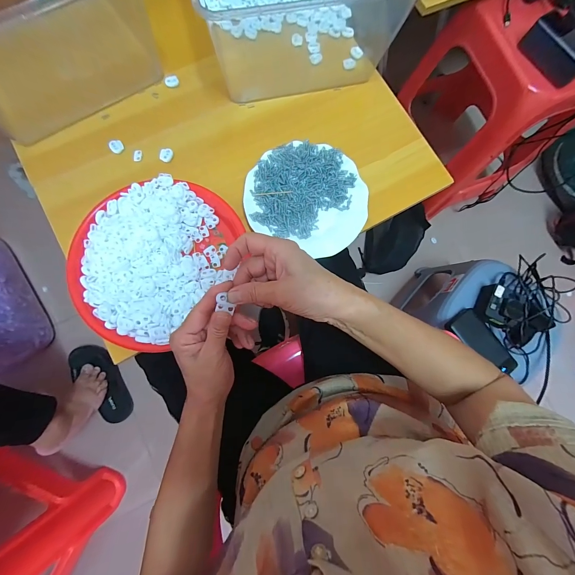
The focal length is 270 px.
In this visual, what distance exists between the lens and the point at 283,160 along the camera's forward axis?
41.4 cm

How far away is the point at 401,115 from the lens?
46.0 centimetres

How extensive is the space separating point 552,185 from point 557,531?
120.4 cm

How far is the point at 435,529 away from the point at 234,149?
53.1 centimetres

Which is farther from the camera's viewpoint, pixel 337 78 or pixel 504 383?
pixel 337 78

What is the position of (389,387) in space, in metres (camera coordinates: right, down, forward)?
(0.158, 0.154, 0.420)

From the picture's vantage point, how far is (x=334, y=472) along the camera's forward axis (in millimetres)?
259

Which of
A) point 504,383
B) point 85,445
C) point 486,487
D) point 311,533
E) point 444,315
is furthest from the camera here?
point 85,445

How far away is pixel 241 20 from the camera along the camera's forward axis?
460mm

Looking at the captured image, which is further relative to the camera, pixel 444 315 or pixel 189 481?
pixel 444 315

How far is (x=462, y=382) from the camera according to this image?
0.292 metres

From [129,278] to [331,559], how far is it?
355mm

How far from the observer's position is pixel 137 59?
41.5 centimetres

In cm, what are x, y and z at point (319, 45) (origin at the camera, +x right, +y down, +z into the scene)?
(5.5, -41.9, 47.0)

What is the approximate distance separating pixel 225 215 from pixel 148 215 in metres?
0.104

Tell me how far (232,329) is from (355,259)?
69.9 centimetres

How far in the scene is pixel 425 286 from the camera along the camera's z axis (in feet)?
2.941

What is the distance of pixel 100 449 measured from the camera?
752 mm

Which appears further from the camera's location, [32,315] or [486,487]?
[32,315]

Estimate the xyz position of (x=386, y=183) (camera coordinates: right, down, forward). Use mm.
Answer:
(165, -172, 451)

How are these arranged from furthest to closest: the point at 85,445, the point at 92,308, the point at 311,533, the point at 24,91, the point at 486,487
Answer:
the point at 85,445 > the point at 24,91 > the point at 92,308 > the point at 311,533 > the point at 486,487

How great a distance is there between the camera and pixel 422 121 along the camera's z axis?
1053mm

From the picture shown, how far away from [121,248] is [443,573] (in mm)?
431
